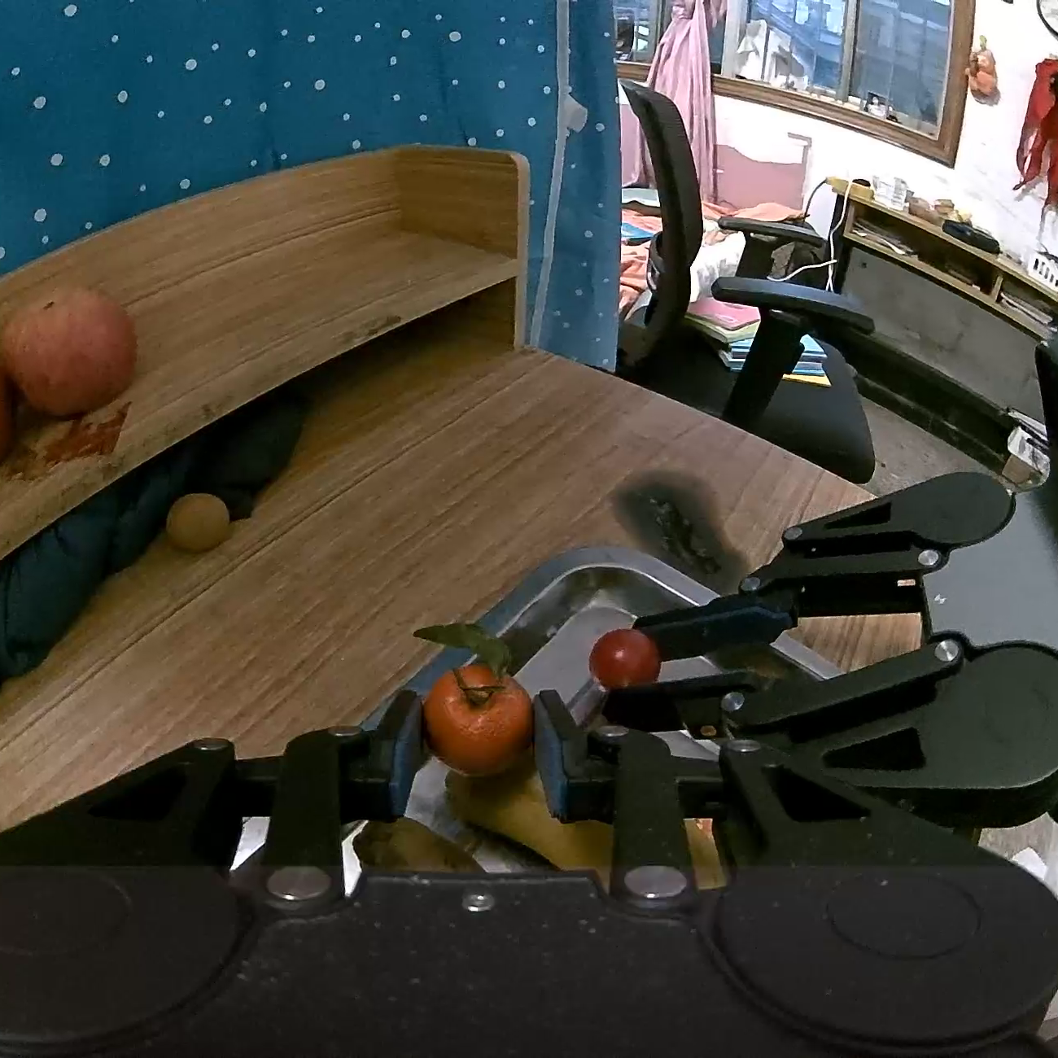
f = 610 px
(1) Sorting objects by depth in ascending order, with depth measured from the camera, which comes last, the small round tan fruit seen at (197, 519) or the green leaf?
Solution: the small round tan fruit
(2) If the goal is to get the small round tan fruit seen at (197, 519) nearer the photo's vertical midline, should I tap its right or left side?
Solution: left
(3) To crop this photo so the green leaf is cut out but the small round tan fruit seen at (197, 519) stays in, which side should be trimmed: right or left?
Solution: right
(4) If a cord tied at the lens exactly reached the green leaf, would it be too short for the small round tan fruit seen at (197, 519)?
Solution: yes
